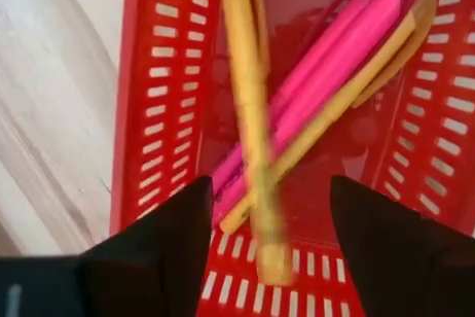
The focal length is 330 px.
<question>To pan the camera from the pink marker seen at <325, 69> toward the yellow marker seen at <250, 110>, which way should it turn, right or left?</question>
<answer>Left.</answer>
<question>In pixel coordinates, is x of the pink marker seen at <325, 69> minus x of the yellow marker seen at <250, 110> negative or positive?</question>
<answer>Positive.</answer>
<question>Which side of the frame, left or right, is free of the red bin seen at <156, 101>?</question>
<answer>Right.</answer>
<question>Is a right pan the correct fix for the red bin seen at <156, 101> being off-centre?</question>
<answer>No.</answer>
